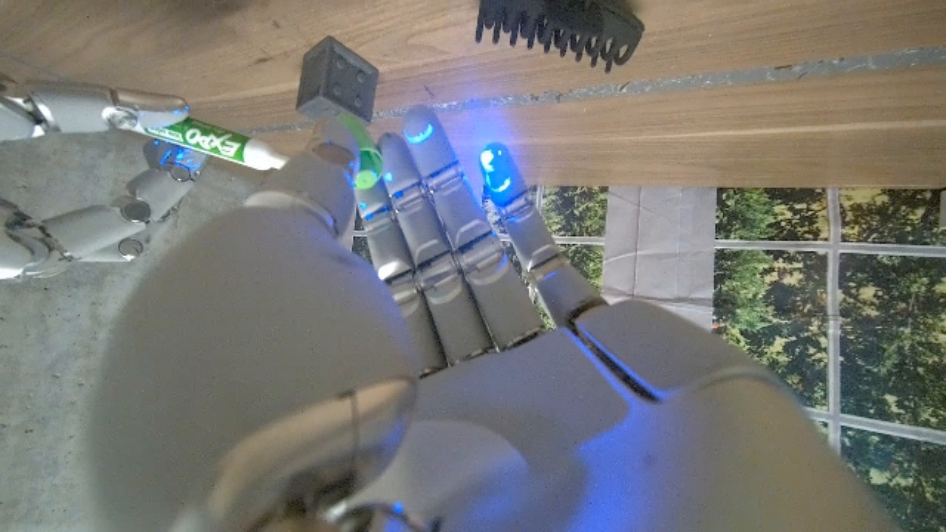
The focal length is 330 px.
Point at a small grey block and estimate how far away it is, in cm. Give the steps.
Position in the image: (339, 82)
Opposite edges: (301, 74), (377, 85)
Span in pixels = √((377 - 301)² + (85 - 74)²) = 77 px
Real span ≈ 7.1 cm
Depth = focal length × real span / span in pixels = 330 × 7.1 / 77 = 30.4 cm
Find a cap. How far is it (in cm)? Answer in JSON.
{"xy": [368, 158], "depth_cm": 12.2}
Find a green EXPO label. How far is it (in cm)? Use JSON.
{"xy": [222, 148], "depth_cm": 21.2}
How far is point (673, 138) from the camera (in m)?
0.374
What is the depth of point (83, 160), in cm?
70.3
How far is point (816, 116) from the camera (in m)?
0.301
